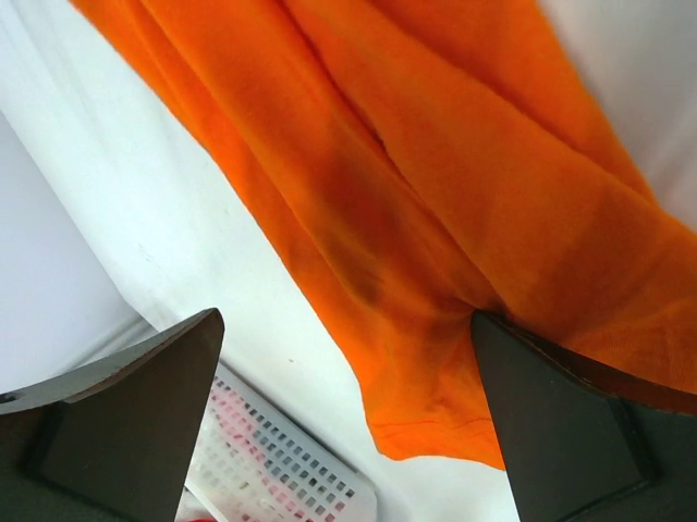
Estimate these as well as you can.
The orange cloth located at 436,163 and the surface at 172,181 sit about 18.8cm from each other.
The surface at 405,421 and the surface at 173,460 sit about 10.8cm from each other.
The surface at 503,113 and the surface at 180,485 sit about 12.6cm from each other.
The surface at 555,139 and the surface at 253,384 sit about 41.8cm from each other.
